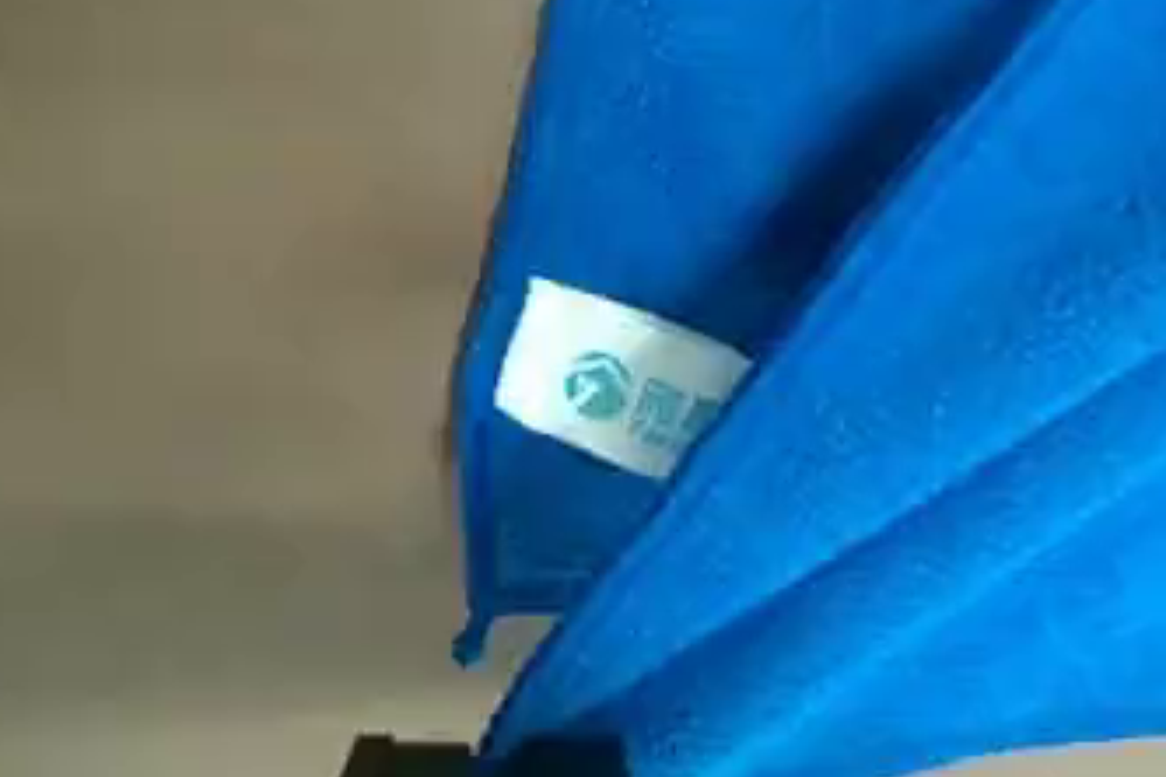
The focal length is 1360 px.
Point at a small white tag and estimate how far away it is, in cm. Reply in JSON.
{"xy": [628, 379], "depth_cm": 19.1}
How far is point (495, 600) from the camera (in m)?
0.198
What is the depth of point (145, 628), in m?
0.199
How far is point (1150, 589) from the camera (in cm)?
23.7
